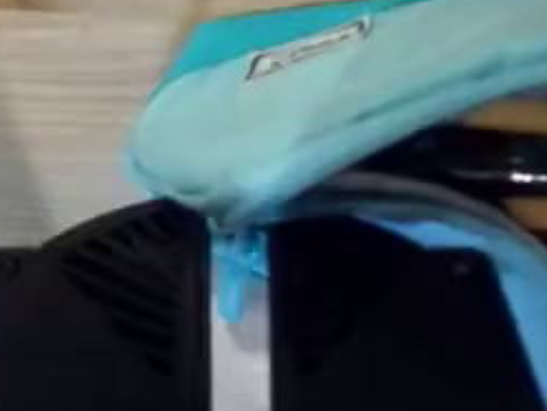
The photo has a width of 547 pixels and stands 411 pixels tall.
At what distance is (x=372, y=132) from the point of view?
19.2cm

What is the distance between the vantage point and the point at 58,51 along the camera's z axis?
262 mm

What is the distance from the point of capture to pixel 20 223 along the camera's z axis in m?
0.28

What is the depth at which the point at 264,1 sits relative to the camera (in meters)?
0.25

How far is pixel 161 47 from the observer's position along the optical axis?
10.04 inches

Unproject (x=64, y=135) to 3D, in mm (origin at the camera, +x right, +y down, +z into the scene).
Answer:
(-71, -24, 270)

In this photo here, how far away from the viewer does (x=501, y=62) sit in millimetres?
193

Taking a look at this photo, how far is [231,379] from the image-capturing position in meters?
0.28

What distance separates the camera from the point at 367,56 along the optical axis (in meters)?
0.20

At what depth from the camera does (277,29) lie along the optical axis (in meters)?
0.23
